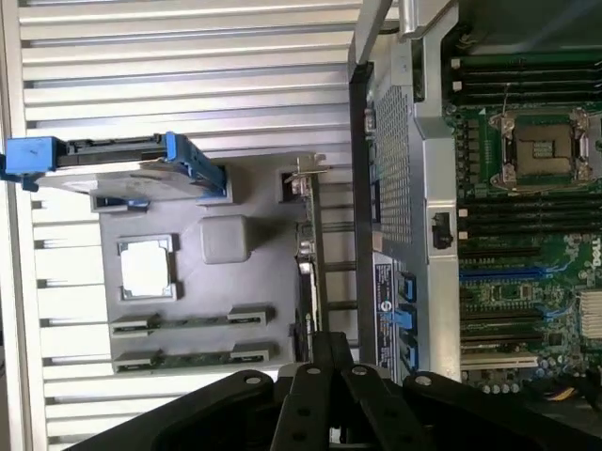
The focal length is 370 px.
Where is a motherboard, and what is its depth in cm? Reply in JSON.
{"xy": [523, 113], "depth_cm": 34.7}
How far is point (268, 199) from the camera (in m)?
0.362
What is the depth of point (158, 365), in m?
0.348
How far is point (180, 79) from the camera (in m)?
0.371
